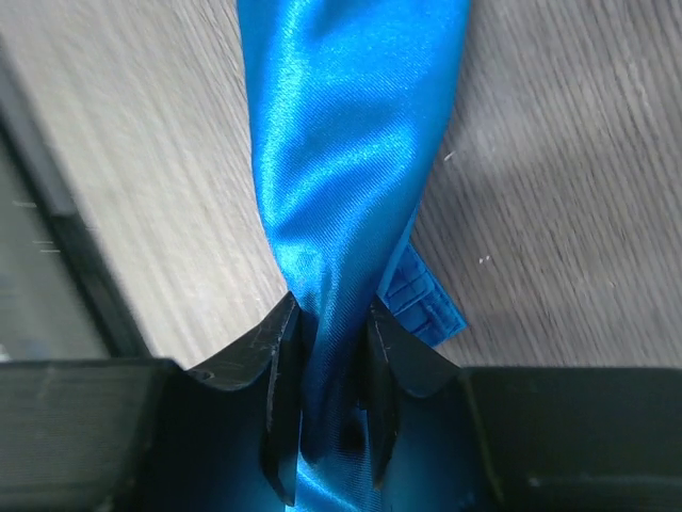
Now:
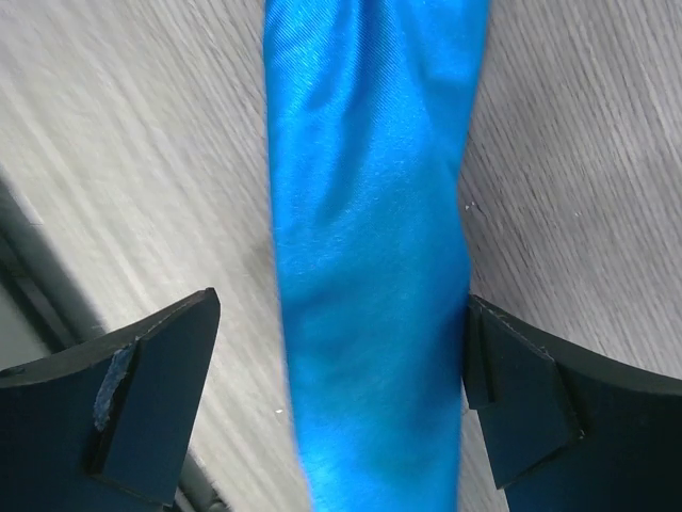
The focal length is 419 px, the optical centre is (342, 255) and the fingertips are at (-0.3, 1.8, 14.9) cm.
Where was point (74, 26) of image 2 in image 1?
[125, 54]
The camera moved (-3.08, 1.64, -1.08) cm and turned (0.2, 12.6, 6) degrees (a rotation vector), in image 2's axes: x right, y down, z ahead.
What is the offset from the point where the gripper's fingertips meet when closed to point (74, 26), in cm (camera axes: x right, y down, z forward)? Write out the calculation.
Match in image 1: (125, 54)
Lens distortion: small
Without the rotation = (125, 54) rotated by (-0.2, -12.6, -6) degrees = (-34, 56)
Disparity in x = -34 - 74 = -108 px
Pixels from centre = -34 - 342 = -376 px
Depth = (focal length · move right - pixels from centre · move ahead) / disparity = (419 · (-3.08) - (-376) · (-1.08)) / (-108) = (-1290.52 - 406.08) / (-108) = -1696.6 / (-108) = 15.7 cm
Right of the camera ≈ -10.2 cm
Down from the camera ≈ -8.7 cm
From the fingertips = (right, down, depth) - fingertips = (-10.2, -8.7, 15.7) - (-0.3, 1.8, 14.9) = (-9.9, -10.5, 0.8) cm
If I closed now, would that point be between the fingertips? no
